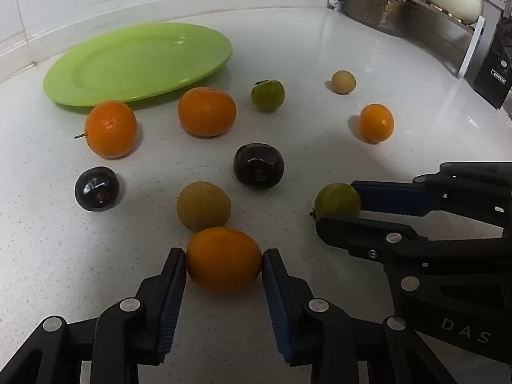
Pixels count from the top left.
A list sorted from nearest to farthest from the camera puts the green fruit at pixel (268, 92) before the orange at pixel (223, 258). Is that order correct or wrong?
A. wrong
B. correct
A.
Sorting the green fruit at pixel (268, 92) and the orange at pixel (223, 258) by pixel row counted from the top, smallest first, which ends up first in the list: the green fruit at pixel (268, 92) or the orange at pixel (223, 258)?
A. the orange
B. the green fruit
B.
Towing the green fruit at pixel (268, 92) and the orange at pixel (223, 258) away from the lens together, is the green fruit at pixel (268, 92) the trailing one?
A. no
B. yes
A.
